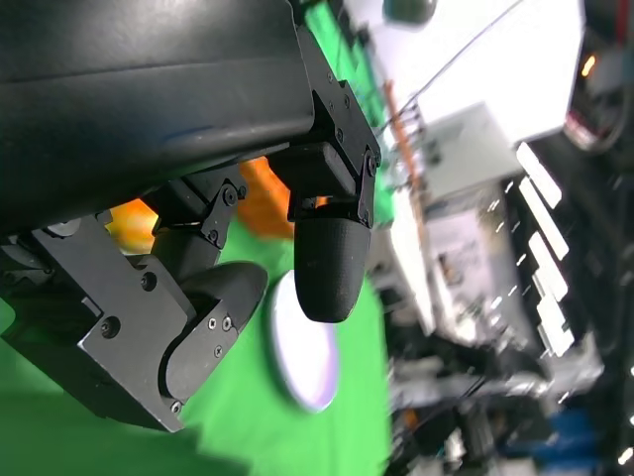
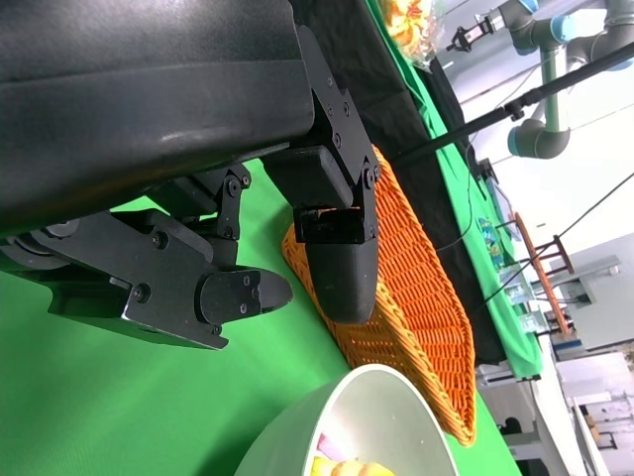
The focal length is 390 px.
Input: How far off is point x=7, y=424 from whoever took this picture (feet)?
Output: 0.5
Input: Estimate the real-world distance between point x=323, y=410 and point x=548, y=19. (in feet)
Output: 4.4
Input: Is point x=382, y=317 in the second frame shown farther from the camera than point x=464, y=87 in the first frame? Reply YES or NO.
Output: NO
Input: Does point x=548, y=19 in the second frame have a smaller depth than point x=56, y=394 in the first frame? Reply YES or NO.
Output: NO
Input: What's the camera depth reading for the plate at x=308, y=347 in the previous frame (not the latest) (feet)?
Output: 1.9
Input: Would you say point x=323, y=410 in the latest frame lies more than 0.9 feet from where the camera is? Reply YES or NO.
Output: NO
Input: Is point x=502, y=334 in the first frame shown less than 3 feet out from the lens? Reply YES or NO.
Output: NO
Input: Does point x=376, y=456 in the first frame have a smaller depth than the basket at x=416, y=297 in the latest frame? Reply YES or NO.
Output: NO
